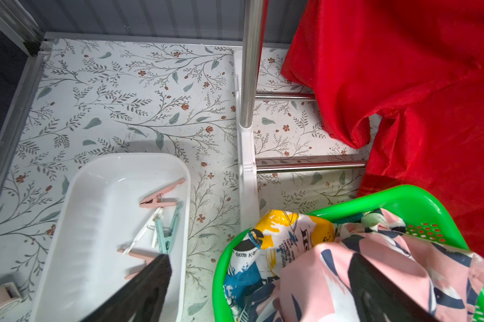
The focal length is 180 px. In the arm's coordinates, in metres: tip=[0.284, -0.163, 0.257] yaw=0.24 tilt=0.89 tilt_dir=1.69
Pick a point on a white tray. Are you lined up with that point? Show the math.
White tray: pixel (84, 200)
Spot straight below the gripper: (243, 253)
Error right in the picture ≈ -0.231 m
Error up in the picture ≈ 0.065 m
Picture right, in the arm's axes = (cos(yaw), sin(yaw)) = (cos(0.24), sin(0.24)) = (0.971, 0.238)
Picture up, in the arm's axes = (-sin(yaw), cos(yaw)) = (-0.238, 0.971)
Move = error right * picture right + error up * picture up = -0.231 * (0.971, 0.238) + 0.065 * (-0.238, 0.971) = (-0.240, 0.008) m
Goal = tip + move = (0.284, -0.163) + (-0.240, 0.008) = (0.044, -0.155) m
Distance to move = sqrt((-0.240)^2 + 0.008^2) = 0.240 m
Lined up (within 0.02 m)? 0.240 >= 0.02, so no
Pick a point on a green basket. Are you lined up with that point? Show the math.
Green basket: pixel (406, 194)
Spot straight below the gripper: (243, 253)
Error right in the picture ≈ 0.261 m
Error up in the picture ≈ 0.078 m
Picture right, in the arm's axes = (cos(yaw), sin(yaw)) = (cos(0.24), sin(0.24)) = (0.971, 0.238)
Picture up, in the arm's axes = (-sin(yaw), cos(yaw)) = (-0.238, 0.971)
Move = error right * picture right + error up * picture up = 0.261 * (0.971, 0.238) + 0.078 * (-0.238, 0.971) = (0.235, 0.138) m
Goal = tip + move = (0.284, -0.163) + (0.235, 0.138) = (0.519, -0.025) m
Distance to move = sqrt(0.235^2 + 0.138^2) = 0.273 m
Lined up (within 0.02 m)? 0.273 >= 0.02, so no
